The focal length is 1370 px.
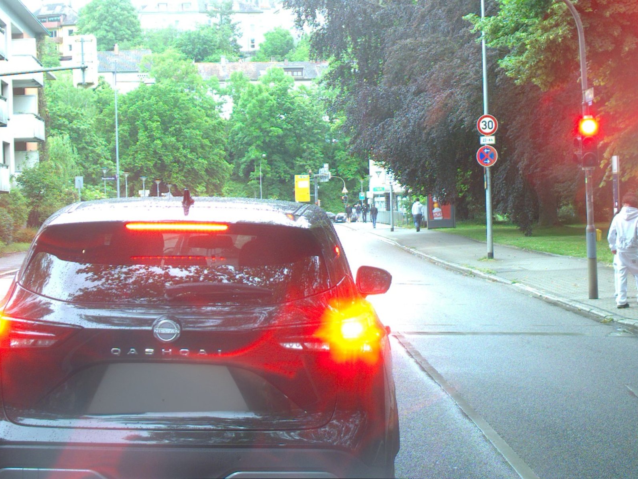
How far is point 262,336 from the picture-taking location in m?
5.12

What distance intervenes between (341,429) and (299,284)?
58 centimetres

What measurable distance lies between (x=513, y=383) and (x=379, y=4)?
171 feet

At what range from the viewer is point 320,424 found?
202 inches

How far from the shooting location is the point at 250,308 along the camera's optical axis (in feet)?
16.9

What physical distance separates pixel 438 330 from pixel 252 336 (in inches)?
527

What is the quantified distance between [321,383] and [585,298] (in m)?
19.3

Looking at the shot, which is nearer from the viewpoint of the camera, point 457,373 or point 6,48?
point 457,373

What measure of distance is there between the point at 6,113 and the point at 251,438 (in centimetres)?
4954

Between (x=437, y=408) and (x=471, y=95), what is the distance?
34.8 m

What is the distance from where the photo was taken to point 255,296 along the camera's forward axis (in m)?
5.24

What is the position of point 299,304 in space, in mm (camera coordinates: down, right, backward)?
(252, -75, -5299)

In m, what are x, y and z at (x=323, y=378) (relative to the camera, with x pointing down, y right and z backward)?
(0.52, 0.02, -5.16)

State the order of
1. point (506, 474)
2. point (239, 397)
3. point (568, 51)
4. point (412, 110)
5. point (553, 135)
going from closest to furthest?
point (239, 397) → point (506, 474) → point (568, 51) → point (553, 135) → point (412, 110)

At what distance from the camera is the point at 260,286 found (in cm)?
510

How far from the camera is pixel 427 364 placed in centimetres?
1443

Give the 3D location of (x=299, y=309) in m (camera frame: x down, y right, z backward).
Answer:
(0.27, -0.08, -5.28)

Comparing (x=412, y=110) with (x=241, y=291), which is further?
(x=412, y=110)

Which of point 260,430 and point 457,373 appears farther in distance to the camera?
point 457,373

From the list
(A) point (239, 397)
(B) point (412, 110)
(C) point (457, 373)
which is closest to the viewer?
(A) point (239, 397)

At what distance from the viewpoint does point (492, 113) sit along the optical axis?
47.5 metres

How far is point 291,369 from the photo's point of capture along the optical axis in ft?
16.7

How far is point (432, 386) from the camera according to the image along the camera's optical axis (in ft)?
40.7
